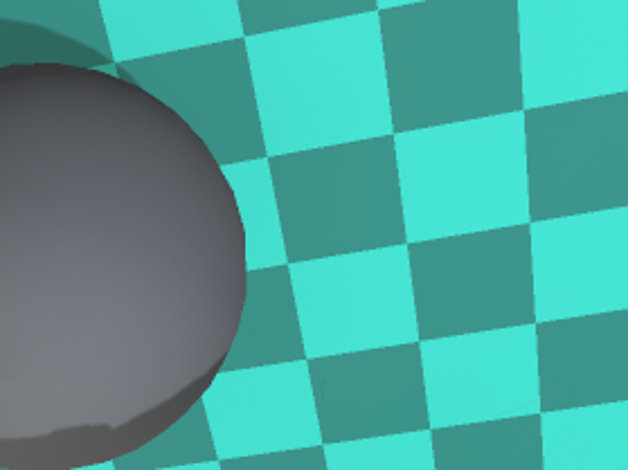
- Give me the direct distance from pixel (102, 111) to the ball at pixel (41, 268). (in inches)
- Roughly 1.0 inches in a straight line.
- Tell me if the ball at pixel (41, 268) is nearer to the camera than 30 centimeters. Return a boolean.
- true
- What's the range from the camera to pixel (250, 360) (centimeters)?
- I'd say 21.6 centimeters.
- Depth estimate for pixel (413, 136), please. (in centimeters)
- Roughly 19.4 centimeters.
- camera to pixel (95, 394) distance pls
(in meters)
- Close to 0.138 meters.
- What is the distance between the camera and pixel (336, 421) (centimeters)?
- 22.6 centimeters.
